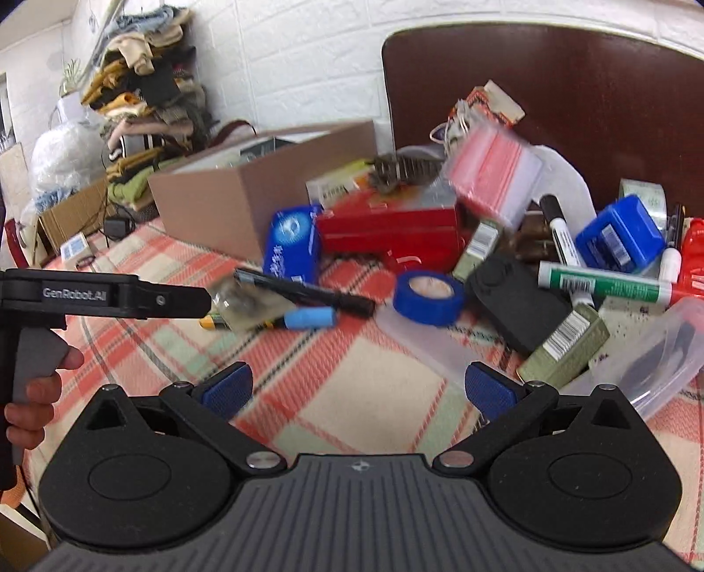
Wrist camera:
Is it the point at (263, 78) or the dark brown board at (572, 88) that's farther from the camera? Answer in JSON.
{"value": "point at (263, 78)"}
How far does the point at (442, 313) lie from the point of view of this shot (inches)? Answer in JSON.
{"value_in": 9.3}
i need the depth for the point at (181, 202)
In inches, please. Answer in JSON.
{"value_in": 16.3}
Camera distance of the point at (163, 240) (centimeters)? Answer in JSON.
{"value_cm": 50.9}
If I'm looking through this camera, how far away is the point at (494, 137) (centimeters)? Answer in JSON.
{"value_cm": 28.3}
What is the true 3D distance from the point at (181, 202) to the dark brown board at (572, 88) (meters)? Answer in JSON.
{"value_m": 0.531}
